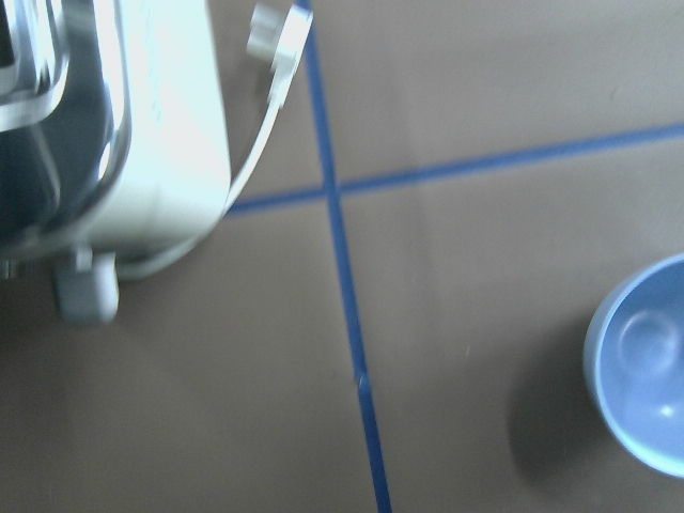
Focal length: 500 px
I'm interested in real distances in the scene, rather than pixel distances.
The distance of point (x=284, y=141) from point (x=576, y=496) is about 33 cm.
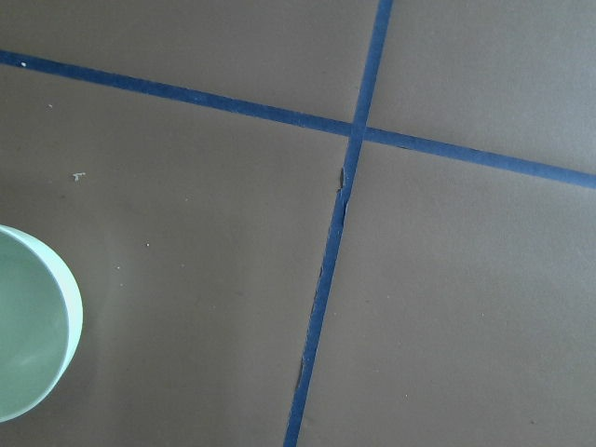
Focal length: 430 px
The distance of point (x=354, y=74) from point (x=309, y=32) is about 4 cm.
